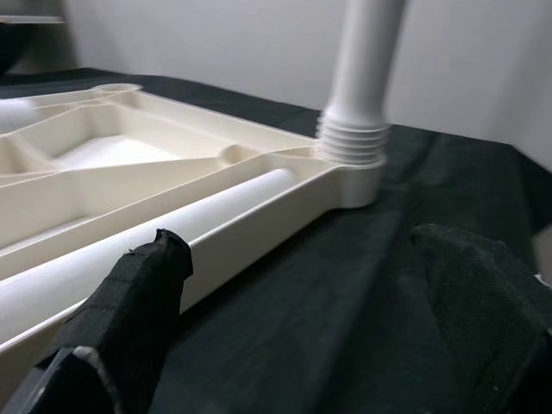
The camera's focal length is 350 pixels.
viewer distance to the surface at 461,296 (mm)	79
camera range to the surface at 232,345 (mm)	147
the surface at 329,354 depth value (mm)	147
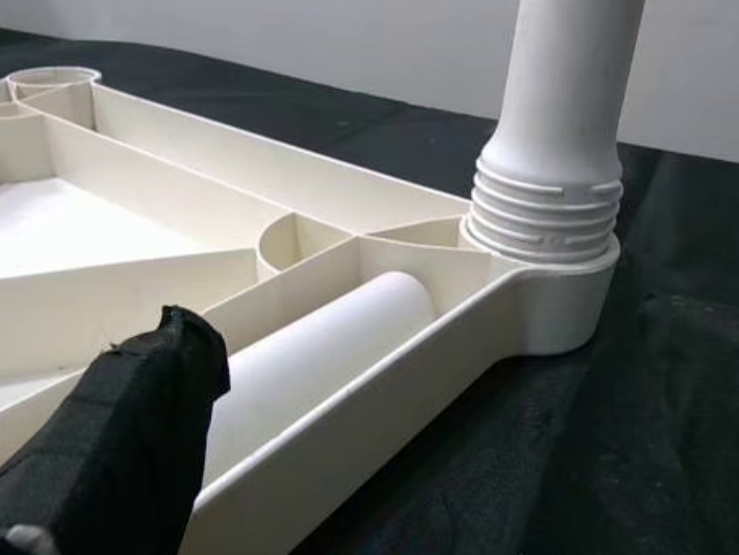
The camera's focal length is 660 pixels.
viewer distance to the surface at 100,249 (mm)	290
camera range to the surface at 312,515 (mm)	153
the surface at 360,365 depth value (mm)	177
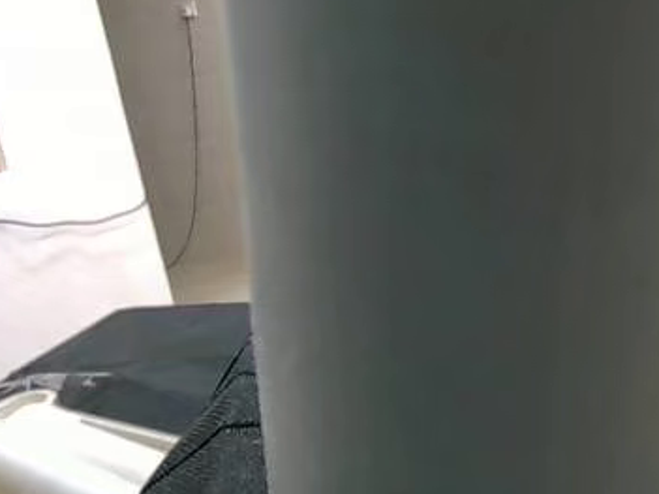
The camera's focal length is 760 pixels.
viewer distance to the surface at 404,128 (mm)	46
camera range to the surface at 397,124 (mm)	47
the surface at 577,382 depth value (mm)	50
